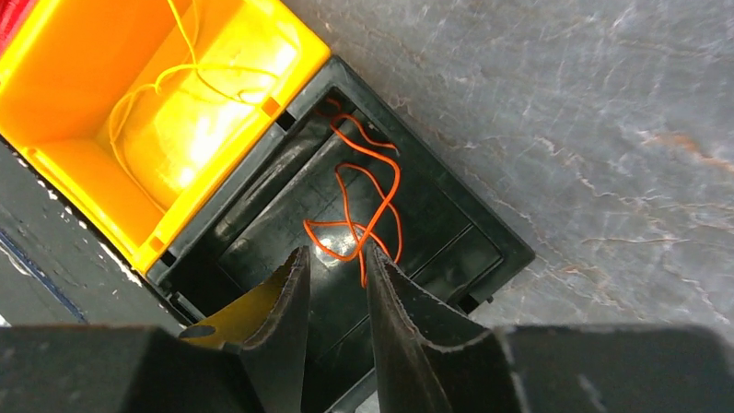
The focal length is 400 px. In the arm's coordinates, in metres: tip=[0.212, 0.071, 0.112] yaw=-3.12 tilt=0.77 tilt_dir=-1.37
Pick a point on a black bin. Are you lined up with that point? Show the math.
Black bin: pixel (464, 253)
Where the gripper would land if it went straight down: (367, 213)
Gap right in the picture ≈ 0.059 m
Gap up in the picture ≈ -0.020 m
Picture right, in the arm's axes = (cos(yaw), sin(yaw)) = (cos(-3.12), sin(-3.12)) = (-1.000, -0.022)
Picture up, in the arm's axes = (-sin(yaw), cos(yaw)) = (0.022, -1.000)
Move = gap right × picture right + gap up × picture up = 0.059 × (-1.000, -0.022) + (-0.020) × (0.022, -1.000) = (-0.059, 0.019) m
Target = tip + move = (0.212, 0.071) + (-0.059, 0.019) = (0.153, 0.090) m
Length of the move = √((-0.059)² + 0.019²) = 0.062 m
Lined up (within 0.02 m)? 0.062 ≥ 0.02, so no
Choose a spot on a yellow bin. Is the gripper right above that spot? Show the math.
Yellow bin: pixel (135, 145)
Where the gripper would land if it went straight down: (367, 213)
Gap right in the picture ≈ -0.159 m
Gap up in the picture ≈ 0.044 m
Picture right, in the arm's axes = (cos(yaw), sin(yaw)) = (cos(-3.12), sin(-3.12)) = (-1.000, -0.022)
Picture up, in the arm's axes = (-sin(yaw), cos(yaw)) = (0.022, -1.000)
Move = gap right × picture right + gap up × picture up = -0.159 × (-1.000, -0.022) + 0.044 × (0.022, -1.000) = (0.160, -0.041) m
Target = tip + move = (0.212, 0.071) + (0.160, -0.041) = (0.372, 0.030) m
Length of the move = √(0.160² + (-0.041)²) = 0.165 m
Lined up (within 0.02 m)? 0.165 ≥ 0.02, so no
